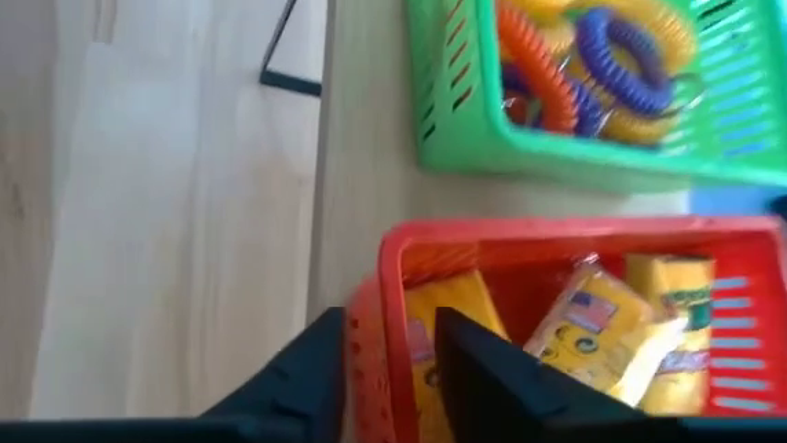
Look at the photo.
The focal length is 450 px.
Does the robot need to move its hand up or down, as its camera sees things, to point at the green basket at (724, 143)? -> Up.
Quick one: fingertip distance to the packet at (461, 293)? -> 1.8 centimeters.
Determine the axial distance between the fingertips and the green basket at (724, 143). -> 10.8 centimeters.
